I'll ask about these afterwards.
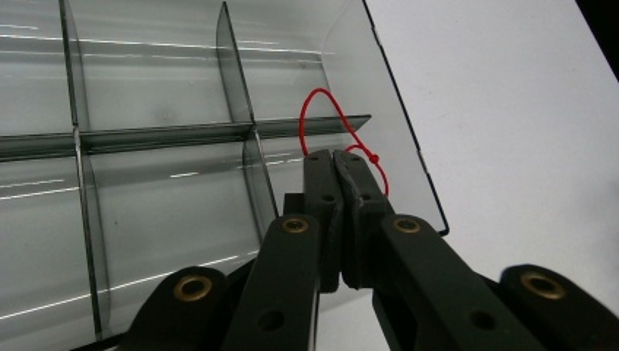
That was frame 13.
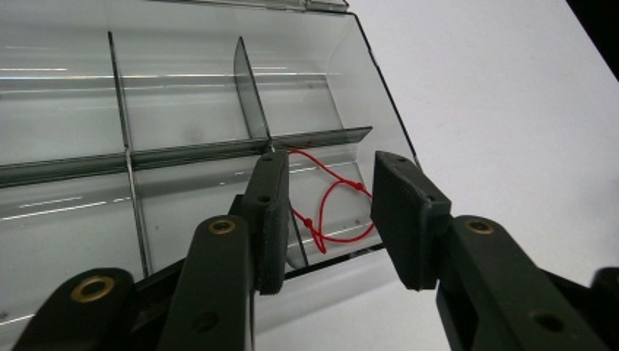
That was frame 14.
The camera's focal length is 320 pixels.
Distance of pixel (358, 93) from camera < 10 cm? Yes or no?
no
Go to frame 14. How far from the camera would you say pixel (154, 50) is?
around 16.1 cm
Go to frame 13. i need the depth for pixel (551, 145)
around 26.2 cm
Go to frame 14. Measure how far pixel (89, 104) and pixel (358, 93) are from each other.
around 13.4 cm
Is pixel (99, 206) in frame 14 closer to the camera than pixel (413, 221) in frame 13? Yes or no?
no
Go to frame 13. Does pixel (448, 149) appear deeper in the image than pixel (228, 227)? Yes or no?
yes
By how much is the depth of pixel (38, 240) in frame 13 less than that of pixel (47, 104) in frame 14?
3.4 cm
